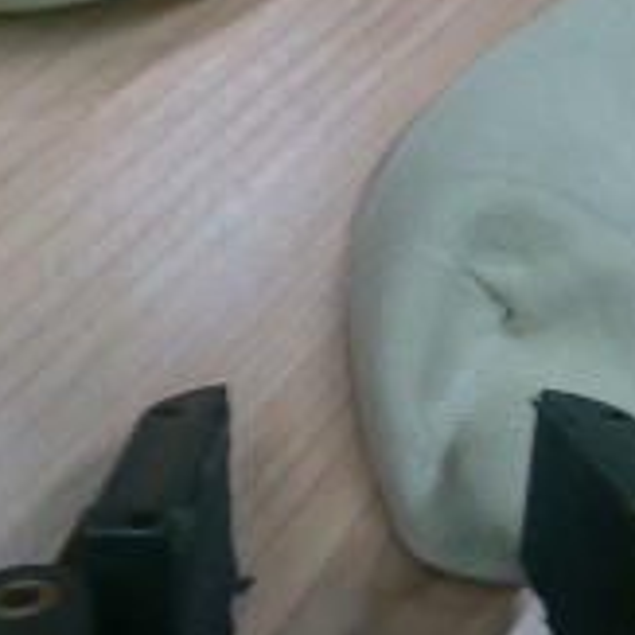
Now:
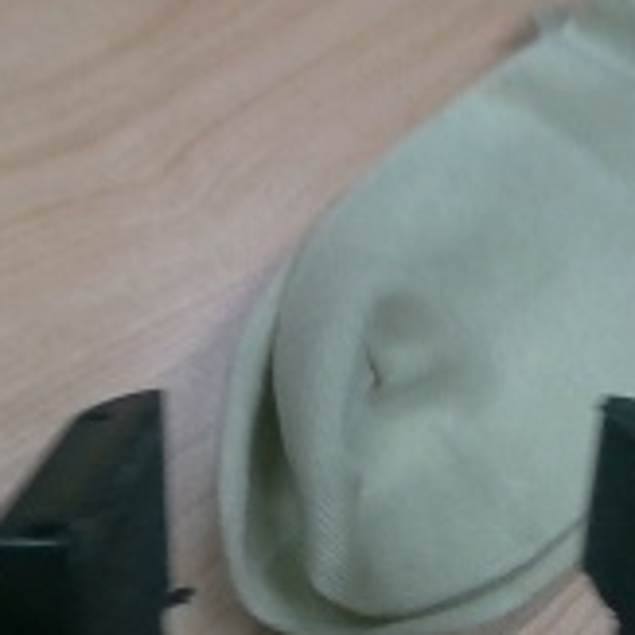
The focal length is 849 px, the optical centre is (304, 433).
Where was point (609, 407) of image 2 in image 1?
on the gripper
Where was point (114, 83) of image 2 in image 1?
out of view
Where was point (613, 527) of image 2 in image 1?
on the gripper
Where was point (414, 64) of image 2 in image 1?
out of view
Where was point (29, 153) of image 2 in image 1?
out of view
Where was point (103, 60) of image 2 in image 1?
out of view
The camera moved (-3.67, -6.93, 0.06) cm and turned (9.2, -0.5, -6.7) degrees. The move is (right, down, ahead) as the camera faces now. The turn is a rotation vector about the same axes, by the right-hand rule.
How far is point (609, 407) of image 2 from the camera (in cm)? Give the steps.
Same point in image 1: it moves with the camera, so can't triangulate
Depth by eye ≈ 9.7 cm
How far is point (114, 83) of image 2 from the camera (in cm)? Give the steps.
Same point in image 1: out of view, so can't triangulate
Depth by eye ≈ 18.5 cm
